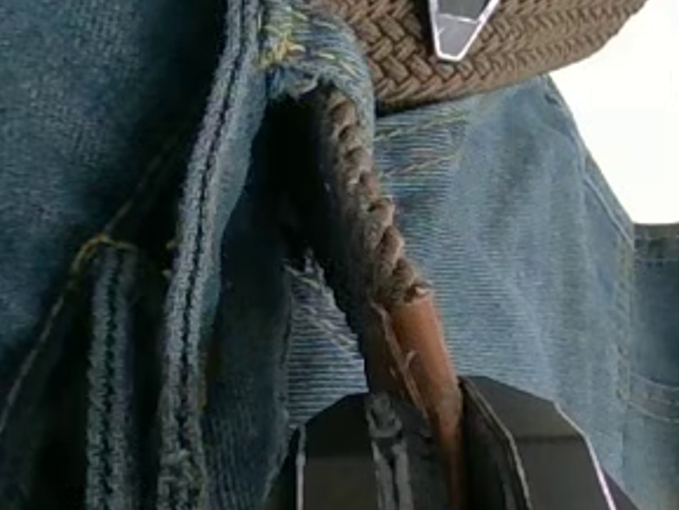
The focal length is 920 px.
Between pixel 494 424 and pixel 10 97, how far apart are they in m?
0.058

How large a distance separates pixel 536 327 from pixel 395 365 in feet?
0.510

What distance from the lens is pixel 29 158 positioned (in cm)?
9.6

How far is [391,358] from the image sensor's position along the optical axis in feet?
0.292

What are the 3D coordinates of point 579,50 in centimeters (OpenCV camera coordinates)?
(5.3, -4.4, 20.8)

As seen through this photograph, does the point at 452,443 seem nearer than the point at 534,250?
Yes

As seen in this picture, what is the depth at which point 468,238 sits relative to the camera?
0.208 meters

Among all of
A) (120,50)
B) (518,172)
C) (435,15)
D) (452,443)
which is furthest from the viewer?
(518,172)

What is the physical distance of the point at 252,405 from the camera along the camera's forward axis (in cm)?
11.0

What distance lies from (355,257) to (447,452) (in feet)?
0.081

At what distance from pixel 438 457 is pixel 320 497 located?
1.4 centimetres

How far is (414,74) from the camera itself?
0.558 feet

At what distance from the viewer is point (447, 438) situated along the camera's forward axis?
8.1cm

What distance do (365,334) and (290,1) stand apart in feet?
0.160

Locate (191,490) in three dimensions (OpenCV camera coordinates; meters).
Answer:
(-0.014, 0.022, 0.084)

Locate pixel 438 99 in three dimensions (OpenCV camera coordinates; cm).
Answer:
(1.9, -3.0, 18.5)

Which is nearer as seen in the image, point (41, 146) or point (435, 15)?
point (41, 146)

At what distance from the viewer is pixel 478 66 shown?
7.16 inches

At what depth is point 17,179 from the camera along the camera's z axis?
94 millimetres

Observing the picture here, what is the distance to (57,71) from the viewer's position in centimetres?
10.1

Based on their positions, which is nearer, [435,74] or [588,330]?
[435,74]

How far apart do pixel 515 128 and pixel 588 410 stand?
3.42 inches

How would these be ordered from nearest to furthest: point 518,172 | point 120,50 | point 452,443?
point 452,443 → point 120,50 → point 518,172
